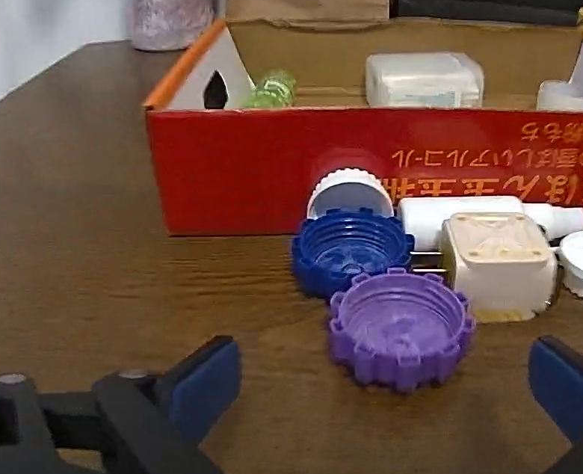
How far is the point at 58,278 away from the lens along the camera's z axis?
267 mm

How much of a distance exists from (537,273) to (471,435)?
7.4 centimetres

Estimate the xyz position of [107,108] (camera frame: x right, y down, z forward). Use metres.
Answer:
(-0.171, -0.114, 0.481)

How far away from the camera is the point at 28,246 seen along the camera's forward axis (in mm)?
293

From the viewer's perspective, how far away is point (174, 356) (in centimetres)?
22.1

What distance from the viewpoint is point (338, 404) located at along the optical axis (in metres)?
0.20

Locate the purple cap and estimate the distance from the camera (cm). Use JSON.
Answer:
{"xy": [401, 336], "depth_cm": 19.5}

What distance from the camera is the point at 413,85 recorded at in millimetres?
401

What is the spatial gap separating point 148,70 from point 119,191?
0.28 m

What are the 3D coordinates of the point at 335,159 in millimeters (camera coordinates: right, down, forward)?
(21, -37, 262)

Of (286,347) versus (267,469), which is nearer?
(267,469)

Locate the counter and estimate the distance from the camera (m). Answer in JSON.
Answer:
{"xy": [16, 306], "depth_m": 0.249}

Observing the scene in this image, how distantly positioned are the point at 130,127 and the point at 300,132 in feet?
0.75

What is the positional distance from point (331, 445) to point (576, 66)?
42.3cm

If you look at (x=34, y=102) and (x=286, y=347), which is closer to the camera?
(x=286, y=347)

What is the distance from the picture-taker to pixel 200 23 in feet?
2.14

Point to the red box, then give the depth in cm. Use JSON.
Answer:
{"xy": [435, 164], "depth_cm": 26.2}

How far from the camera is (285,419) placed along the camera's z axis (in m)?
0.19

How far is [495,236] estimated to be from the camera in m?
0.22

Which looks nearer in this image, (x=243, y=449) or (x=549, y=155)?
(x=243, y=449)
